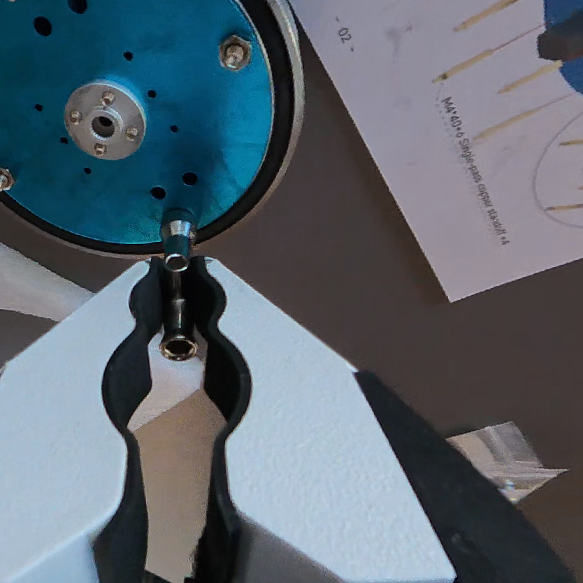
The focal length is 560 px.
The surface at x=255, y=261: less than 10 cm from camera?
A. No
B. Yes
A
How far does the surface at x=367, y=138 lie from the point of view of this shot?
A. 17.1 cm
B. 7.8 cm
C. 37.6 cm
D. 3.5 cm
A
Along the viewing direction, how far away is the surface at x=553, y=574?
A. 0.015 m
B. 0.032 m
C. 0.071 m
C
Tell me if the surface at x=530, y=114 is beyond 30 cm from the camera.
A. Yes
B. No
B
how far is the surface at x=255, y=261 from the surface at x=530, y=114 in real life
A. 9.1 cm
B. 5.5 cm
A
